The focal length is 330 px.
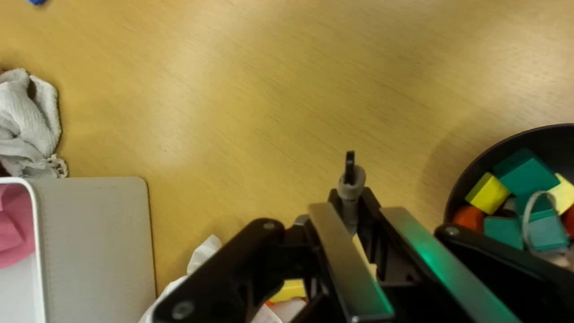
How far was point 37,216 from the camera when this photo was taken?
0.34 meters

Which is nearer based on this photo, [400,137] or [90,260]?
[400,137]

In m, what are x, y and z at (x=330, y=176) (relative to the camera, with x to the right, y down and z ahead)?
(0.050, 0.016, 0.383)

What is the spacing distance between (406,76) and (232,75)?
0.21m

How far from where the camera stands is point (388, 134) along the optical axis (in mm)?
356

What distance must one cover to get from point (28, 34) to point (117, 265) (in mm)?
450

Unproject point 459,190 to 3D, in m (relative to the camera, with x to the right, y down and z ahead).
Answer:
(0.158, 0.025, 0.303)

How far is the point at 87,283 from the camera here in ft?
1.27

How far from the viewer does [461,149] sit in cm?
32.9

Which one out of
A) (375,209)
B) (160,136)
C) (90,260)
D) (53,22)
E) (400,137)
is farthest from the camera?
(53,22)

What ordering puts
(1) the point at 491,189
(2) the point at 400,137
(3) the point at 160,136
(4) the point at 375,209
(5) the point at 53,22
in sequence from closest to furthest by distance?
(4) the point at 375,209, (1) the point at 491,189, (2) the point at 400,137, (3) the point at 160,136, (5) the point at 53,22

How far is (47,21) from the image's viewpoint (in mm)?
554

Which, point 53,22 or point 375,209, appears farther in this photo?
point 53,22

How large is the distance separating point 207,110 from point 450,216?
31.7cm

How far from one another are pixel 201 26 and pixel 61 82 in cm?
29.1

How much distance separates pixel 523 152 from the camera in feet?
0.92

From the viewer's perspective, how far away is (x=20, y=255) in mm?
513

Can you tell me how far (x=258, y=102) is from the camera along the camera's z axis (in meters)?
0.41

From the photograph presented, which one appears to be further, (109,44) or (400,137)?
(109,44)

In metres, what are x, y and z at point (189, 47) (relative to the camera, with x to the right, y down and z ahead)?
(-0.135, -0.157, 0.449)

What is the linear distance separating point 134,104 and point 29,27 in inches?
10.99

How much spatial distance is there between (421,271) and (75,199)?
1.343 feet

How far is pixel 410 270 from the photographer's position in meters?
0.11
